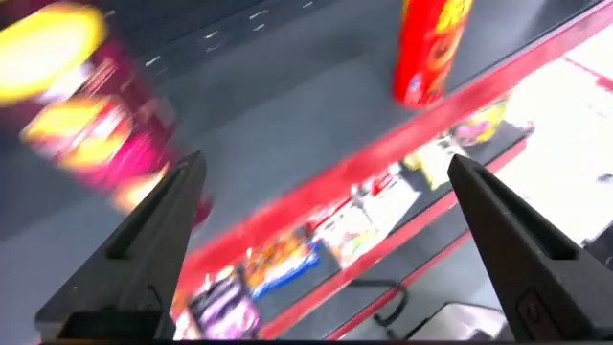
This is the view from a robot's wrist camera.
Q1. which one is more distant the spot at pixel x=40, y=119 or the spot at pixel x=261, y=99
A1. the spot at pixel x=261, y=99

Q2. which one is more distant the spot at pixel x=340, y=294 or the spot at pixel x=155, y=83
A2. the spot at pixel x=340, y=294

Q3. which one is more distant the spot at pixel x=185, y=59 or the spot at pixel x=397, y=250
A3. the spot at pixel x=397, y=250

